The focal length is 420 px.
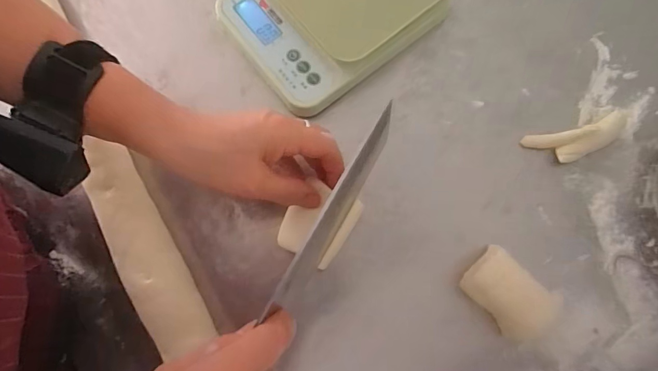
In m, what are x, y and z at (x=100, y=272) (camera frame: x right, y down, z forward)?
(-0.205, 0.078, 0.374)

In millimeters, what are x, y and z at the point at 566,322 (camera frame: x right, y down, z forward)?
(204, 118, 358)

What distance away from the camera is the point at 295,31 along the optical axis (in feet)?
1.290

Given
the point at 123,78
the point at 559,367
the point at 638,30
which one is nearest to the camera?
the point at 123,78

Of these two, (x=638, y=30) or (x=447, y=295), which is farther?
(x=638, y=30)

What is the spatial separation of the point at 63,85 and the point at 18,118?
35 millimetres

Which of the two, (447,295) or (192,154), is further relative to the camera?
(447,295)

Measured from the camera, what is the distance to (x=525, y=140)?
388 mm

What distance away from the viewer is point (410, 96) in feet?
1.302

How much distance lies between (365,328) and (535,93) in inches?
10.72

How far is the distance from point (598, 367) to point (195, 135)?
1.223 ft

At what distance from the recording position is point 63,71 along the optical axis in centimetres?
26.2

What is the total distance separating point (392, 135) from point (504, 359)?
0.707 feet

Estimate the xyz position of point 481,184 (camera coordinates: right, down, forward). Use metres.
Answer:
(0.141, -0.001, 0.385)

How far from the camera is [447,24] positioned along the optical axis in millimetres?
414

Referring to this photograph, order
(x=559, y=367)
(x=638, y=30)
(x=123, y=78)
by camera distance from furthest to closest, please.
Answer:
(x=638, y=30) > (x=559, y=367) > (x=123, y=78)

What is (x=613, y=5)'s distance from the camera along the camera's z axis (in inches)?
16.39

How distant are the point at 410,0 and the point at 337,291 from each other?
0.284 m

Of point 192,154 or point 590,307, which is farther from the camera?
point 590,307

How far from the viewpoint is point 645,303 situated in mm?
360

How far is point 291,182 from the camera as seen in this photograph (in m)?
0.318

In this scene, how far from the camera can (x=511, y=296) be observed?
32.4 cm

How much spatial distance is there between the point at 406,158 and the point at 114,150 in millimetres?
259
